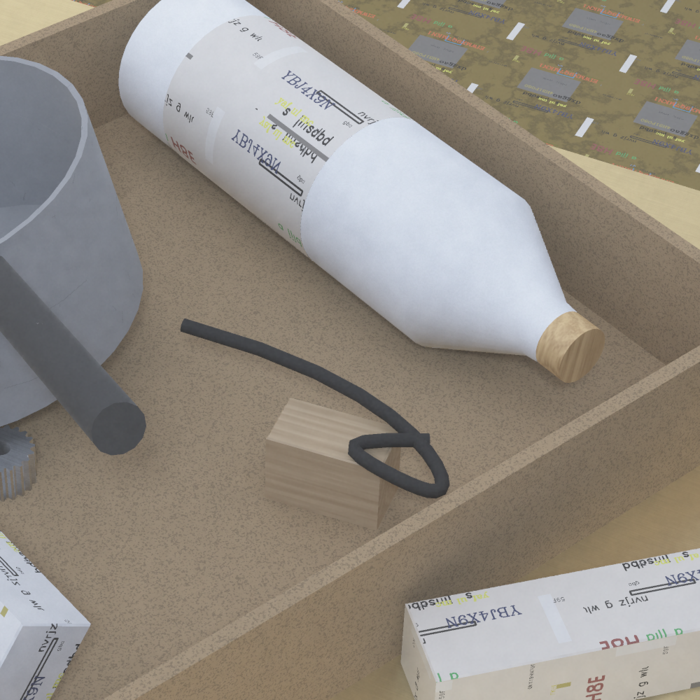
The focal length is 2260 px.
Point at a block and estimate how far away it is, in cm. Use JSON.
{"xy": [326, 465], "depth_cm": 101.6}
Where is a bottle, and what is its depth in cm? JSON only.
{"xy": [353, 183], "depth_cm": 110.0}
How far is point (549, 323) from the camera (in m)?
1.058
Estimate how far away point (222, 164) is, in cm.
116.1
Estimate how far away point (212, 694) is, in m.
0.898
